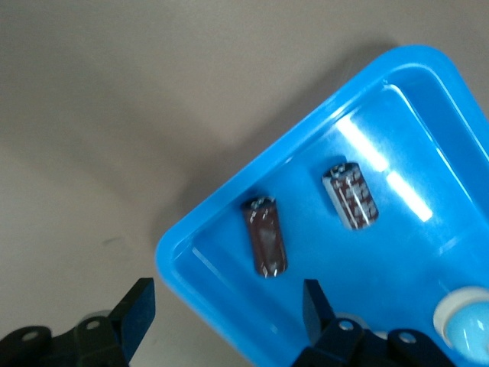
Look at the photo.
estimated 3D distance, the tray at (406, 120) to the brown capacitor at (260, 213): 0.133 metres
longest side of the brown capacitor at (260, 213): 0.065 metres
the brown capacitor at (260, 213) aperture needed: 0.023 metres
